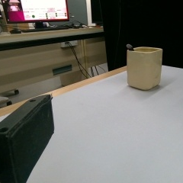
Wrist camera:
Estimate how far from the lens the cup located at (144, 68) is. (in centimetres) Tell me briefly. Around 42.9 centimeters.
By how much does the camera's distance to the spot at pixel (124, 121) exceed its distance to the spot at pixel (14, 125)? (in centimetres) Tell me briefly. Roughly 26.6 centimeters.
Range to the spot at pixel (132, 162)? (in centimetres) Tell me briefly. Approximately 23.7 centimeters.
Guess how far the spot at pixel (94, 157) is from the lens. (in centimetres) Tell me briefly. I'd say 25.5 centimeters.
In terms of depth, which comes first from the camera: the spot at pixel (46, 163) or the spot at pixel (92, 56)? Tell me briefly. The spot at pixel (46, 163) sits closer.
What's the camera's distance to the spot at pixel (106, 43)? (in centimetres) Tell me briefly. The depth is 156.1 centimeters.
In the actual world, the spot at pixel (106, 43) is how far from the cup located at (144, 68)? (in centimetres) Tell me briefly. 120.0 centimeters or so.
